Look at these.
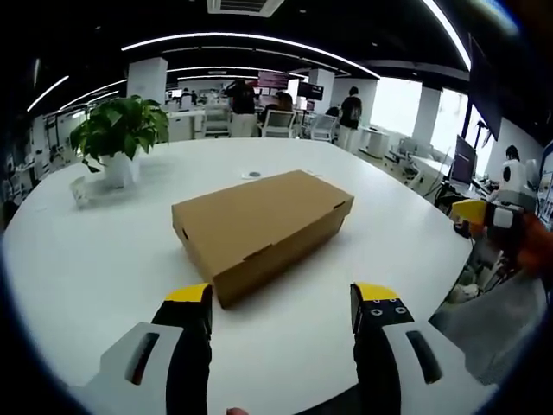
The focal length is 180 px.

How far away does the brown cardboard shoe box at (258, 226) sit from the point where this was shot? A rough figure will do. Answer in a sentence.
The brown cardboard shoe box at (258, 226) appears at a camera distance of 24 cm.

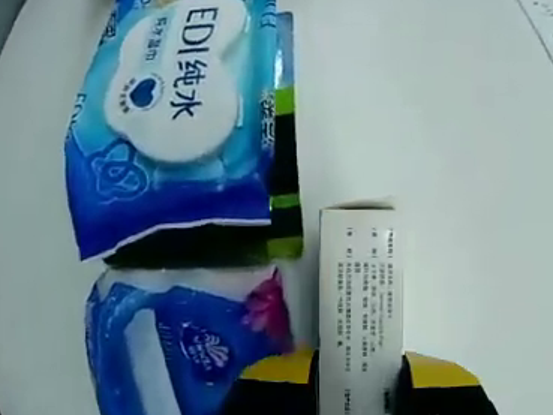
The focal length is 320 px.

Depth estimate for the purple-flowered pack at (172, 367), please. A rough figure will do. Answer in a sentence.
The picture puts the purple-flowered pack at (172, 367) at a depth of 10 cm.

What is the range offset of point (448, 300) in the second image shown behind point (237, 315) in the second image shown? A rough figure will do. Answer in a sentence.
The range offset of point (448, 300) in the second image shown beyond point (237, 315) in the second image shown is 3 cm.

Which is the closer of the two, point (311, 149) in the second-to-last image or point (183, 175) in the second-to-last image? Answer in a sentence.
Between point (311, 149) in the second-to-last image and point (183, 175) in the second-to-last image, the one that comes first in depth is point (183, 175) in the second-to-last image.

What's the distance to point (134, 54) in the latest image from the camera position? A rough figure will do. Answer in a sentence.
The depth at point (134, 54) in the latest image is 15 cm.

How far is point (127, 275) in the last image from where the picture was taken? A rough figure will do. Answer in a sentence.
The camera sees point (127, 275) in the last image at a depth of 12 cm.

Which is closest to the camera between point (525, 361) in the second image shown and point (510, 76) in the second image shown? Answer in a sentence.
Depth-wise, of point (525, 361) in the second image shown and point (510, 76) in the second image shown, the nearer is point (525, 361) in the second image shown.

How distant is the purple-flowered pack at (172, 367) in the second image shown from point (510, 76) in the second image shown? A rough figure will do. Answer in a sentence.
The distance from point (510, 76) in the second image shown to the purple-flowered pack at (172, 367) in the second image shown is 26 cm.

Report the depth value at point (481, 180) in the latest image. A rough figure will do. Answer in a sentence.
The distance from the camera to point (481, 180) in the latest image comes out to 15 cm.

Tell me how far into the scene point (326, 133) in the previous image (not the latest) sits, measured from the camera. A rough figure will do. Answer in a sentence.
The distance from the camera to point (326, 133) in the previous image (not the latest) comes out to 328 cm.

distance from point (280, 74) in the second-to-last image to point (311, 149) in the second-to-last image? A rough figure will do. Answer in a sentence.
The distance separating point (280, 74) in the second-to-last image and point (311, 149) in the second-to-last image is roughly 287 cm.

